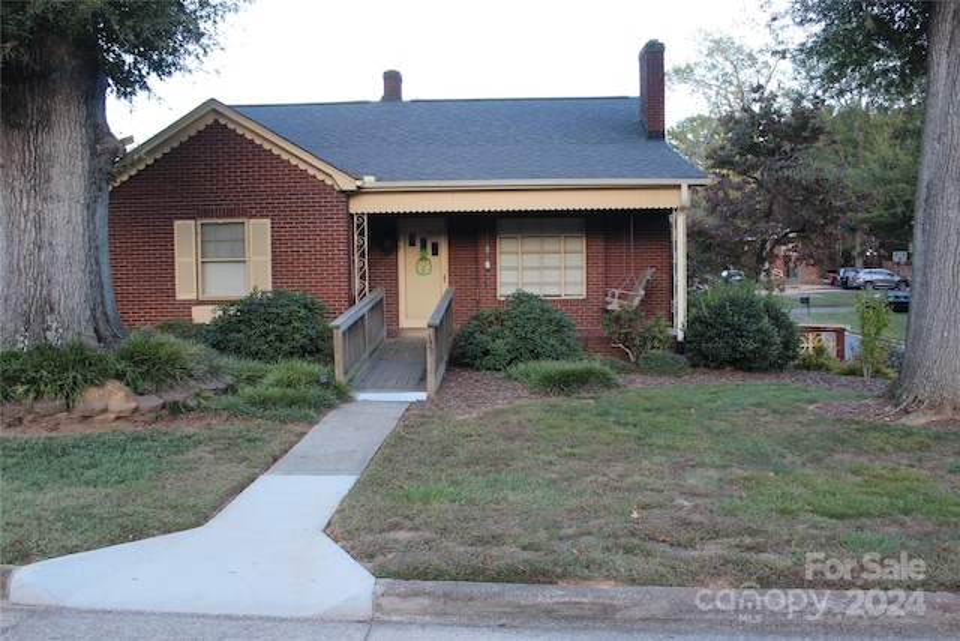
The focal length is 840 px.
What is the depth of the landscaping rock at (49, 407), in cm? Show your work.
Opposite edges: (31, 409), (67, 406)
Actual size ≈ 38.7 cm
Apparent size = √((67 − 31)² + (409 − 406)²) = 36 px
Depth = focal length × actual size / apparent size = 840 × 38.7 / 36 = 903.0 cm
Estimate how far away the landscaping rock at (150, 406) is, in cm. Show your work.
Opposite edges: (137, 404), (164, 404)
Actual size ≈ 30.0 cm
Apparent size = 164 − 137 = 27 px
Depth = focal length × actual size / apparent size = 840 × 30.0 / 27 = 933.3 cm
